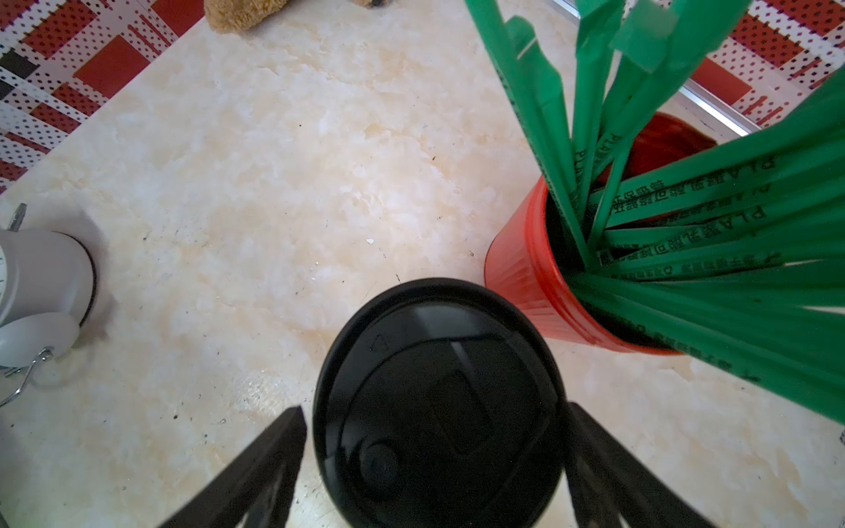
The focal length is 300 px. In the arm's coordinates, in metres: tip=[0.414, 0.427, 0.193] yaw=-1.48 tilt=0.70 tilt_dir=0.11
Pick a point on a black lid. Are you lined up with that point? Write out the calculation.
Black lid: at (439, 393)
Spot straight below the gripper: (427, 428)
Error right in the picture ~ 0.003 m
Error up in the picture ~ 0.011 m
Picture right, in the arm's axes = (cos(yaw), sin(yaw)) = (cos(-1.48), sin(-1.48)) = (0.091, -0.996)
Picture up, in the arm's axes = (-sin(yaw), cos(yaw)) = (0.996, 0.091)
Move = error right * picture right + error up * picture up = 0.003 * (0.091, -0.996) + 0.011 * (0.996, 0.091) = (0.011, -0.002) m
Target = tip + move = (0.414, 0.427) + (0.011, -0.002) = (0.425, 0.425) m
Distance to move = sqrt(0.011**2 + (-0.002)**2) = 0.011 m
Lined up (within 0.02 m)? 0.011 < 0.02, so yes
